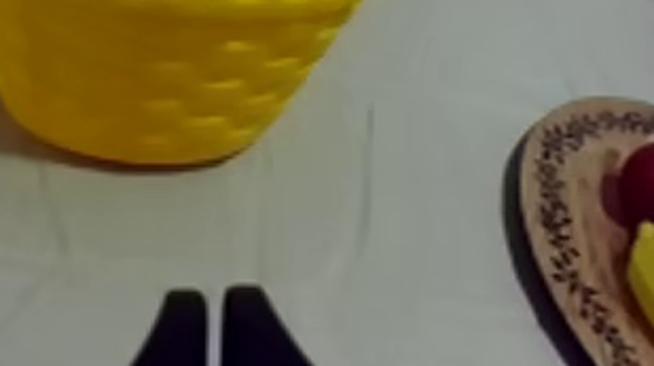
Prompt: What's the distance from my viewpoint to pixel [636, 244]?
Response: about 468 mm

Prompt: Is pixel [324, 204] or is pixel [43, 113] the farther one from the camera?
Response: pixel [324, 204]

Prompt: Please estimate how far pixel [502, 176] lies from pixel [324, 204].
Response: about 129 mm

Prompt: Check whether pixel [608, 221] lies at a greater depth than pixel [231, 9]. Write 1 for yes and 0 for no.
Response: 1

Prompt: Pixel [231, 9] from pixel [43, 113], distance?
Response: about 107 mm

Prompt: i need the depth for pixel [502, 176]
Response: about 492 mm

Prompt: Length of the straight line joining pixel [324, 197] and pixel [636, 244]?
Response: about 195 mm

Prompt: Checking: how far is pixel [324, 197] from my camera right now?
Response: about 426 mm

